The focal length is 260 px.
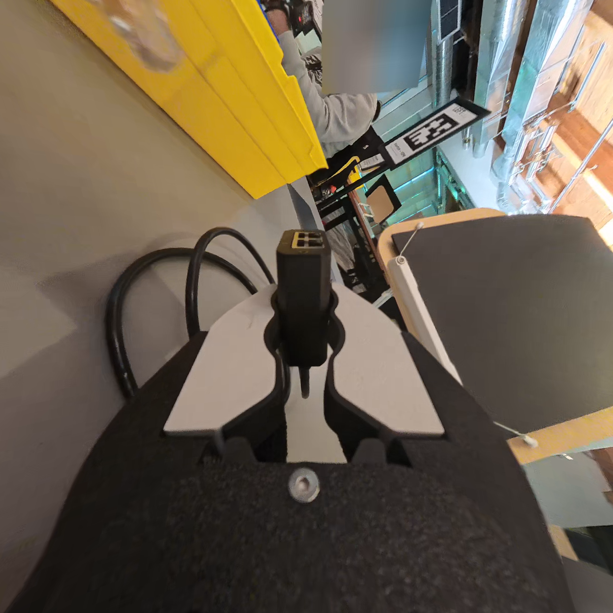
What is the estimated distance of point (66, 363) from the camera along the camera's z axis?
0.105 metres

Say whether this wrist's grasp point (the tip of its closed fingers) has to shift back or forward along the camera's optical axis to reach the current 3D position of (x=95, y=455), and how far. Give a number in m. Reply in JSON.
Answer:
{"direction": "back", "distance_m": 0.086}

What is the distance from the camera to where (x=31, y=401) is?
0.302 ft

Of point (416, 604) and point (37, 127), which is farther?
point (37, 127)

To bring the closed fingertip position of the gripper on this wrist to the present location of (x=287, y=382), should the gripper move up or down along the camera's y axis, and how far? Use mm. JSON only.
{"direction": "down", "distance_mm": 77}

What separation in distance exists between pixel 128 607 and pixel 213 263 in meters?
0.201

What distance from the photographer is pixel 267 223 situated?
351 mm

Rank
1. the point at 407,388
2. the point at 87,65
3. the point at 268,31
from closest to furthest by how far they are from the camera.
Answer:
the point at 407,388, the point at 87,65, the point at 268,31

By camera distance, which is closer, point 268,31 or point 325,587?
point 325,587

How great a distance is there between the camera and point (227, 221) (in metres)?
0.261

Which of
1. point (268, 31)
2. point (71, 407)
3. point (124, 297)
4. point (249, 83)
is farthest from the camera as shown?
point (268, 31)

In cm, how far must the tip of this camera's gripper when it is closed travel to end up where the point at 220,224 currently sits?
15.0

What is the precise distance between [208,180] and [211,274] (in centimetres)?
11.7

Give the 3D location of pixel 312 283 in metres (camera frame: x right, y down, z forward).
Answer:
(0.002, -0.009, 0.097)

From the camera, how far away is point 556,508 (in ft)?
14.957

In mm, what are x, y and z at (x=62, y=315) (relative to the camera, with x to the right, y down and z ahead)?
(-105, 4, 110)

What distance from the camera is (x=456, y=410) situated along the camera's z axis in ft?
0.221

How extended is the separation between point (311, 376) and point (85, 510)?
0.245 meters

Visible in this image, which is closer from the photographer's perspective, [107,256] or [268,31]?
[107,256]

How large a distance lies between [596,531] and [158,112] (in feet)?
25.903

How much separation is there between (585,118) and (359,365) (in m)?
5.252

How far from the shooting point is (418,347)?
87mm

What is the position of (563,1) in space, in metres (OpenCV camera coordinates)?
(2.199, -2.609, 2.199)

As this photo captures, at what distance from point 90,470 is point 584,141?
5131 mm

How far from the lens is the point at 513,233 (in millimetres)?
406

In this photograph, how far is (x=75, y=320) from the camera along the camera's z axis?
0.374 ft

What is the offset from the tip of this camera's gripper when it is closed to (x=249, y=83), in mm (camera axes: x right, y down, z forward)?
(-49, -182, 78)
